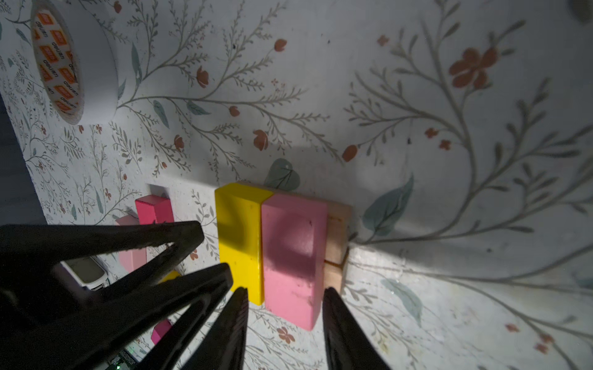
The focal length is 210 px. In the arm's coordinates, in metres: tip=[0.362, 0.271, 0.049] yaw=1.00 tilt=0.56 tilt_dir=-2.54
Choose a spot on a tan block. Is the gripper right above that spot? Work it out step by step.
Tan block: at (338, 211)
Where the gripper would land: (292, 287)
Gap right in the image ≈ 0.016 m
Gap up in the image ≈ 0.033 m
Image right, in the arm's axes = (cos(yaw), sin(yaw)) = (cos(1.00), sin(1.00)) = (0.540, 0.841)
Image up, in the arm's axes = (-sin(yaw), cos(yaw)) = (-0.841, 0.540)
Move = gap right * image right + gap up * image up = 0.016 * (0.540, 0.841) + 0.033 * (-0.841, 0.540) = (-0.019, 0.031) m
Goal = tip + move = (0.362, 0.271) + (-0.019, 0.031) = (0.343, 0.302) m
Length of the move = sqrt((-0.019)^2 + 0.031^2) = 0.036 m
Lined up (within 0.02 m)? 0.036 >= 0.02, so no
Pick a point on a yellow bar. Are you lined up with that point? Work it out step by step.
Yellow bar: at (239, 199)
Where the gripper would land: (292, 287)
Gap right in the image ≈ -0.029 m
Gap up in the image ≈ 0.037 m
Image right, in the arm's axes = (cos(yaw), sin(yaw)) = (cos(1.00), sin(1.00)) = (0.540, 0.841)
Image up, in the arm's axes = (-sin(yaw), cos(yaw)) = (-0.841, 0.540)
Move = gap right * image right + gap up * image up = -0.029 * (0.540, 0.841) + 0.037 * (-0.841, 0.540) = (-0.047, -0.004) m
Goal = tip + move = (0.362, 0.271) + (-0.047, -0.004) = (0.315, 0.267) m
Length of the move = sqrt((-0.047)^2 + (-0.004)^2) = 0.047 m
Lined up (within 0.02 m)? 0.047 >= 0.02, so no
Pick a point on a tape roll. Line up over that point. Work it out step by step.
Tape roll: at (75, 60)
Where the gripper would land: (292, 287)
Gap right in the image ≈ -0.185 m
Gap up in the image ≈ 0.114 m
Image right, in the arm's axes = (cos(yaw), sin(yaw)) = (cos(1.00), sin(1.00)) = (0.540, 0.841)
Image up, in the arm's axes = (-sin(yaw), cos(yaw)) = (-0.841, 0.540)
Move = gap right * image right + gap up * image up = -0.185 * (0.540, 0.841) + 0.114 * (-0.841, 0.540) = (-0.196, -0.094) m
Goal = tip + move = (0.362, 0.271) + (-0.196, -0.094) = (0.166, 0.177) m
Length of the move = sqrt((-0.196)^2 + (-0.094)^2) = 0.217 m
Already lined up (within 0.02 m)? 0.217 >= 0.02, so no
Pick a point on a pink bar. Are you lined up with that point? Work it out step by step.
Pink bar: at (293, 217)
Where the gripper would land: (292, 287)
Gap right in the image ≈ 0.002 m
Gap up in the image ≈ 0.034 m
Image right, in the arm's axes = (cos(yaw), sin(yaw)) = (cos(1.00), sin(1.00)) = (0.540, 0.841)
Image up, in the arm's axes = (-sin(yaw), cos(yaw)) = (-0.841, 0.540)
Move = gap right * image right + gap up * image up = 0.002 * (0.540, 0.841) + 0.034 * (-0.841, 0.540) = (-0.028, 0.020) m
Goal = tip + move = (0.362, 0.271) + (-0.028, 0.020) = (0.334, 0.291) m
Length of the move = sqrt((-0.028)^2 + 0.020^2) = 0.034 m
Lined up (within 0.02 m)? 0.034 >= 0.02, so no
